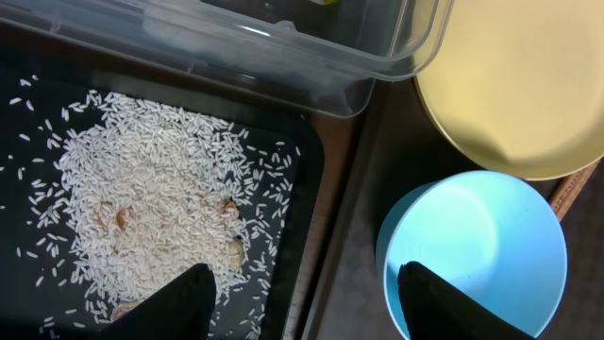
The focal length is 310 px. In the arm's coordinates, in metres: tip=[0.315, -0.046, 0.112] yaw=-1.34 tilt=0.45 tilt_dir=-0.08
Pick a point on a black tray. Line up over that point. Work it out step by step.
Black tray: pixel (30, 303)
Going straight down, the gripper lands at: (278, 214)
Gap right in the image ~ -0.158 m
Gap up in the image ~ -0.055 m
Image right, in the arm's axes = (cos(yaw), sin(yaw)) = (cos(-1.34), sin(-1.34)) = (0.229, -0.973)
Image up, in the arm's axes = (-sin(yaw), cos(yaw)) = (0.973, 0.229)
Move = gap right * image right + gap up * image up = -0.158 * (0.229, -0.973) + (-0.055) * (0.973, 0.229) = (-0.090, 0.141) m
Goal = tip + move = (0.315, -0.046) + (-0.090, 0.141) = (0.225, 0.095) m
Distance to move = sqrt((-0.090)**2 + 0.141**2) = 0.167 m
Already lined up (within 0.02 m)? 0.167 >= 0.02, so no
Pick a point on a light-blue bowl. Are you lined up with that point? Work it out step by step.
Light-blue bowl: pixel (473, 226)
Going straight down, the gripper lands at: (278, 214)
Gap right in the image ~ 0.144 m
Gap up in the image ~ -0.010 m
Image right, in the arm's axes = (cos(yaw), sin(yaw)) = (cos(-1.34), sin(-1.34)) = (0.229, -0.973)
Image up, in the arm's axes = (-sin(yaw), cos(yaw)) = (0.973, 0.229)
Move = gap right * image right + gap up * image up = 0.144 * (0.229, -0.973) + (-0.010) * (0.973, 0.229) = (0.023, -0.142) m
Goal = tip + move = (0.315, -0.046) + (0.023, -0.142) = (0.338, -0.188) m
Distance to move = sqrt(0.023**2 + (-0.142)**2) = 0.144 m
Lined up (within 0.02 m)? 0.144 >= 0.02, so no
